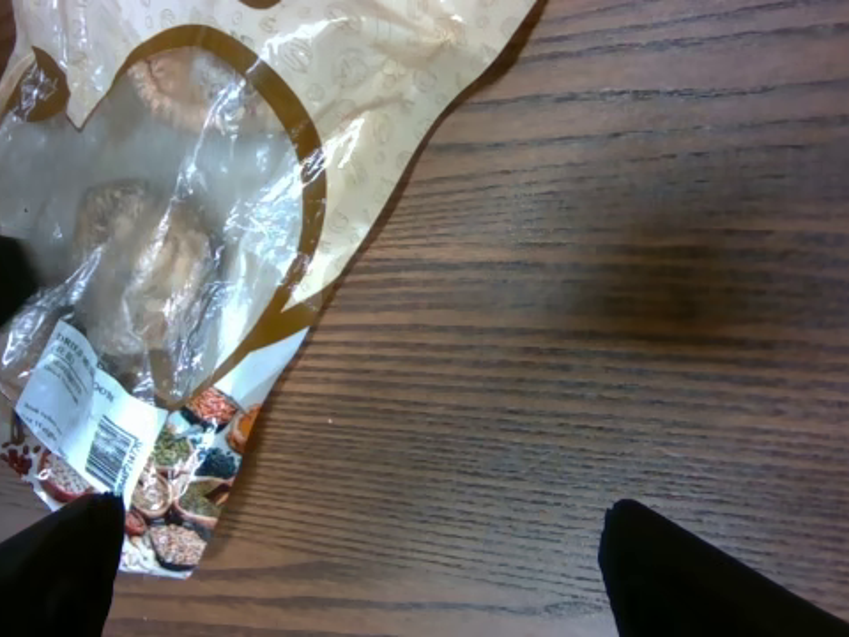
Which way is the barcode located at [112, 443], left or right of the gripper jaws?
Should be left.
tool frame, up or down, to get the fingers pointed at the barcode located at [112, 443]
Move down.
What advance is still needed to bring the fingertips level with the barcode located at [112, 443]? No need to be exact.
The barcode located at [112, 443]: 6 cm.
